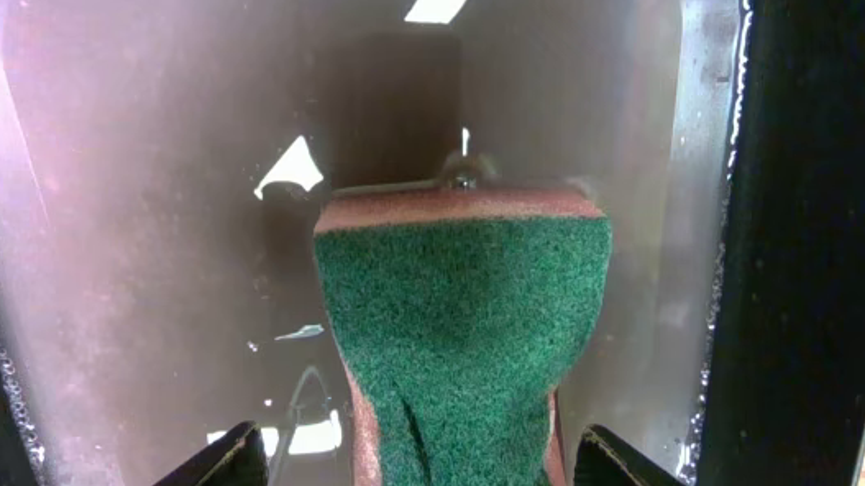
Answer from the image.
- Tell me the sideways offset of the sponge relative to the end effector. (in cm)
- Roughly 0.8 cm to the right for the sponge.
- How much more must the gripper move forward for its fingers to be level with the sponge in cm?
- 1.5 cm in the pointing direction.
